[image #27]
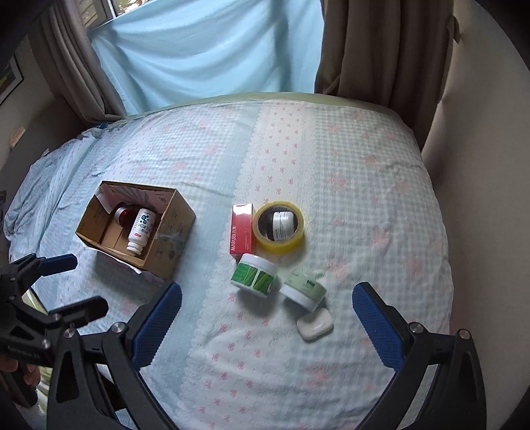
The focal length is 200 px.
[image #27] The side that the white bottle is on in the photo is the left.
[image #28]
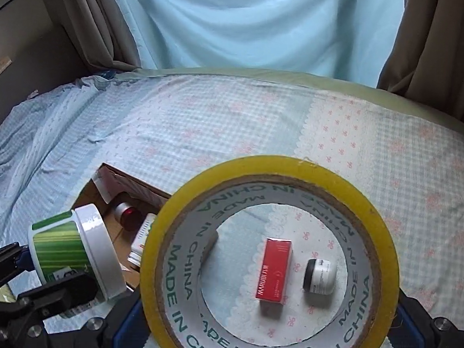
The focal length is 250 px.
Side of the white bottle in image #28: left.
